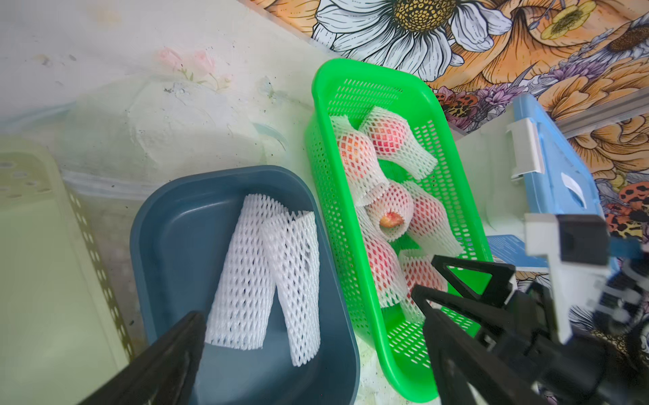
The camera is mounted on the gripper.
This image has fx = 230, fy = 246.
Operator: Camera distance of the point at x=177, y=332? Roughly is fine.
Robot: 0.08 m
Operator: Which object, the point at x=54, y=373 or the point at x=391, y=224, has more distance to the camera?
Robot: the point at x=391, y=224
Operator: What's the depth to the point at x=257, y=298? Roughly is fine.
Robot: 0.23 m
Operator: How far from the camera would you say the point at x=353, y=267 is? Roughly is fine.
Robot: 0.24 m
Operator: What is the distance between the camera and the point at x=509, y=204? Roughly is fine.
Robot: 0.34 m
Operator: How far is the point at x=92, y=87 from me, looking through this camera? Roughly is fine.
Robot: 0.23 m
